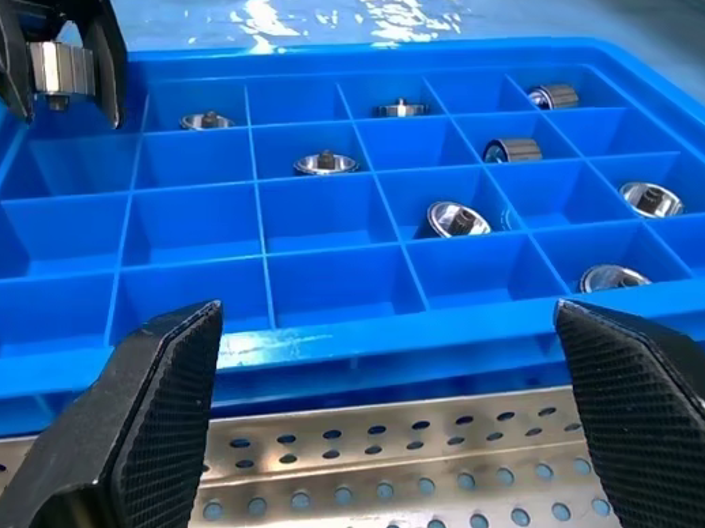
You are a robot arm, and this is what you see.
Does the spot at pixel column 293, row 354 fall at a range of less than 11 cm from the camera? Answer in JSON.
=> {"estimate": false}
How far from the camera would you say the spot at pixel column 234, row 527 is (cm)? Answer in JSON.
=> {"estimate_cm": 17.3}
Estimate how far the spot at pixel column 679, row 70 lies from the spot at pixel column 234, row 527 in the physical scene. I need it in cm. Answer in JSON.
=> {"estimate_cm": 50.7}
